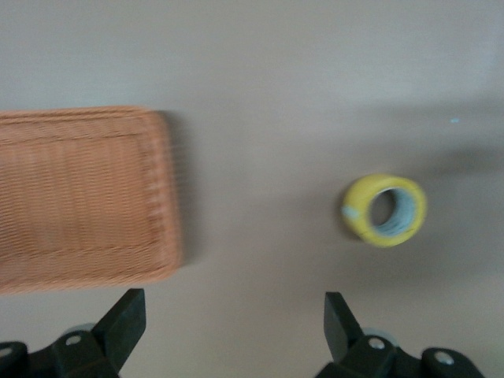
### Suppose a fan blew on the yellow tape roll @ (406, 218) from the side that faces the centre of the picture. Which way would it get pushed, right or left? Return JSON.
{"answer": "right"}

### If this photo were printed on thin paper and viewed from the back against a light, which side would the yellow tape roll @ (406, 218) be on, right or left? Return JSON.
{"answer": "left"}

